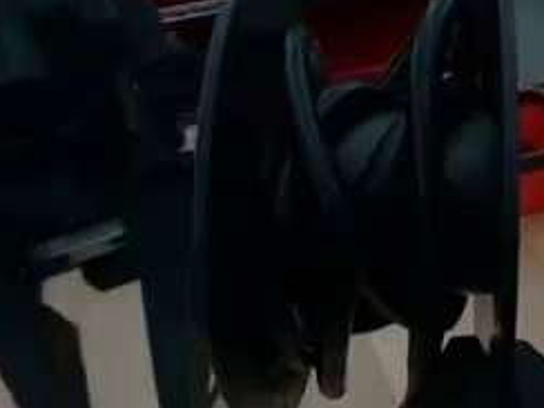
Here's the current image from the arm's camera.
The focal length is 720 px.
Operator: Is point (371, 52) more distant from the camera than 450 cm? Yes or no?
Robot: No
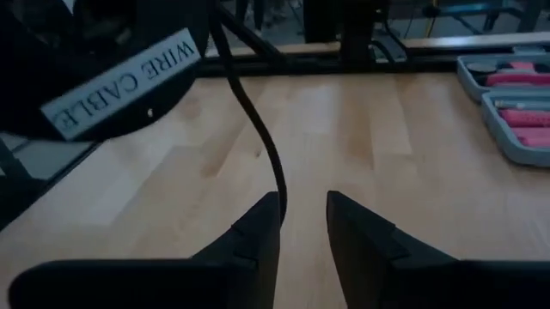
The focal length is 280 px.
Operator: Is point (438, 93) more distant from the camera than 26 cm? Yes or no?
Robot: Yes
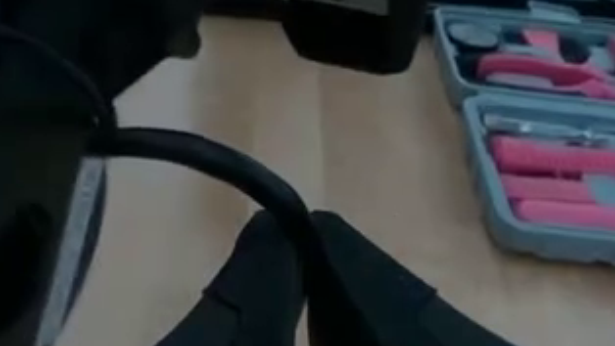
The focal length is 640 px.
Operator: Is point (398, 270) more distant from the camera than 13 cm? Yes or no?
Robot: No
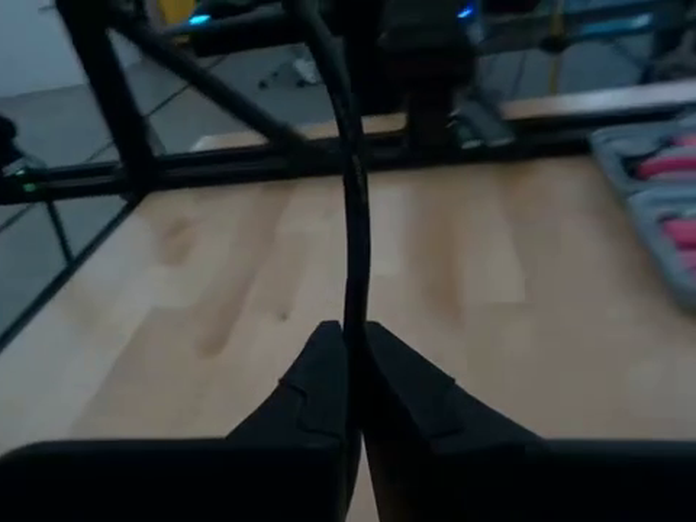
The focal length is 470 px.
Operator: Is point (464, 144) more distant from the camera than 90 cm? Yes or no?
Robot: No
